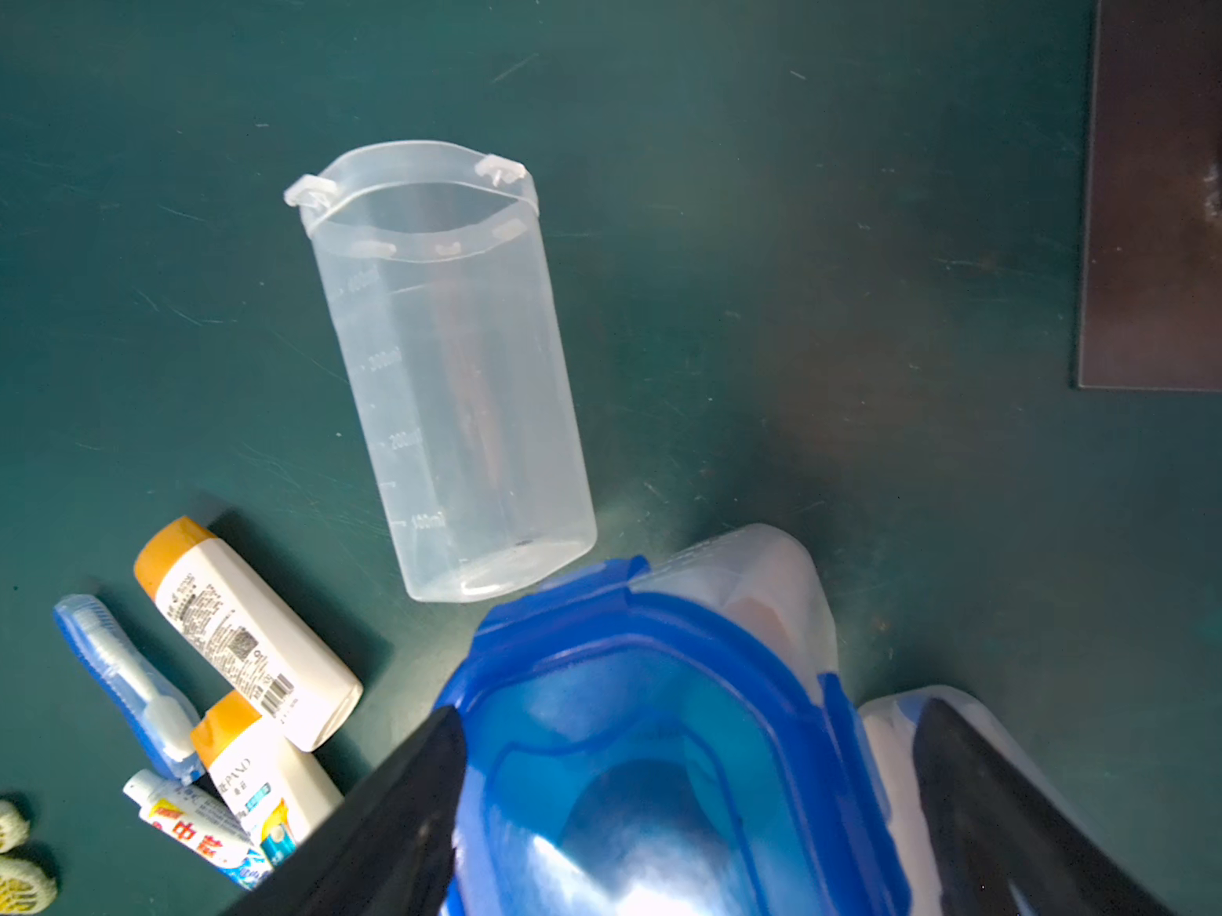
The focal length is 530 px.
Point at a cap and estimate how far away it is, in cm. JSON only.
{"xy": [183, 534], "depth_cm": 24.6}
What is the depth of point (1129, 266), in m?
0.206
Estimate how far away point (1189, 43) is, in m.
0.202
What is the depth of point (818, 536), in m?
0.227
